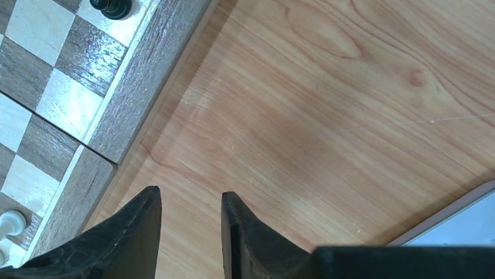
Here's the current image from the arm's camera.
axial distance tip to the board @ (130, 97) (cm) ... 5.8
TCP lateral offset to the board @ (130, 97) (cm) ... left: 3.2
